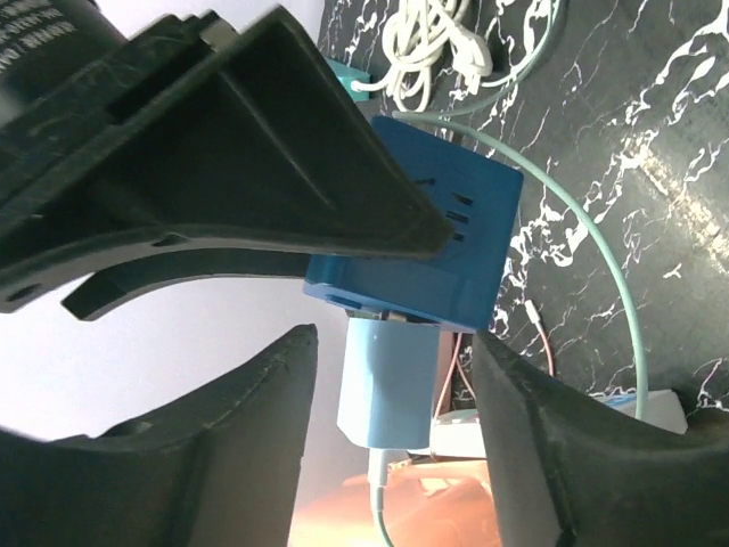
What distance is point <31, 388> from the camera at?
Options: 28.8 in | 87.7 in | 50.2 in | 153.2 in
28.8 in
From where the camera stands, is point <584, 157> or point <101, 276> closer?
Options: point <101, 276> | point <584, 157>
point <101, 276>
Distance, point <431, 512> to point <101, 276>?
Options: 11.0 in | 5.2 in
11.0 in
